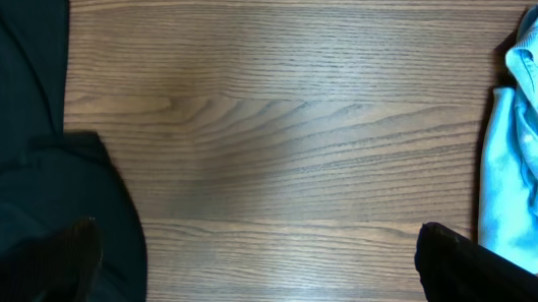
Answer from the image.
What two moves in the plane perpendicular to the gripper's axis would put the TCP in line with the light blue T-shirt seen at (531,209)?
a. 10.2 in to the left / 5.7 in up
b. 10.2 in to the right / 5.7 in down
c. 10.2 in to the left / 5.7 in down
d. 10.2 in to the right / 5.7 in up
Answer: b. 10.2 in to the right / 5.7 in down
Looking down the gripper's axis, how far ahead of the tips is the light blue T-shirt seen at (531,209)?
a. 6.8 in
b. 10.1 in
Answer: a. 6.8 in
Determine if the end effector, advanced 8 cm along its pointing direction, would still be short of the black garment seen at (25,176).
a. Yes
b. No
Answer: a. Yes
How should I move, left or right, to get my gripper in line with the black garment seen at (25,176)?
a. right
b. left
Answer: b. left
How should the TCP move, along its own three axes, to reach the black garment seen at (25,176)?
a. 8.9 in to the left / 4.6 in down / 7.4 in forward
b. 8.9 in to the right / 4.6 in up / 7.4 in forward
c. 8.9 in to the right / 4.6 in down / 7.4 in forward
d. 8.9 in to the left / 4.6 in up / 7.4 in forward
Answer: a. 8.9 in to the left / 4.6 in down / 7.4 in forward
